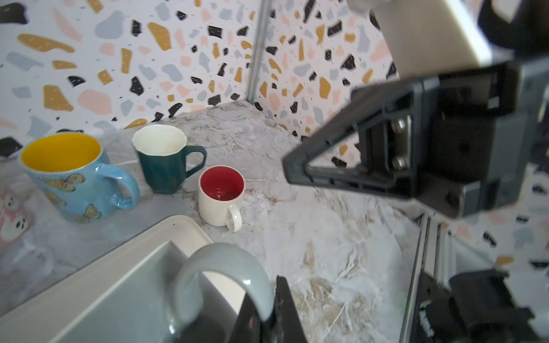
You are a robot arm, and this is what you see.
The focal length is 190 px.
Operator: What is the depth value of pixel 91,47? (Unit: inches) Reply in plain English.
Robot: Maybe 15.1 in.
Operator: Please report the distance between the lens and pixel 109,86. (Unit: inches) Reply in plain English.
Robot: I'd say 17.3 in.
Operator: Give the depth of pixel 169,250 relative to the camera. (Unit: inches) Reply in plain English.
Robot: Pixel 169,250 sits about 12.9 in away.
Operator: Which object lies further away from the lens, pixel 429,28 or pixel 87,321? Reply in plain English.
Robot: pixel 87,321
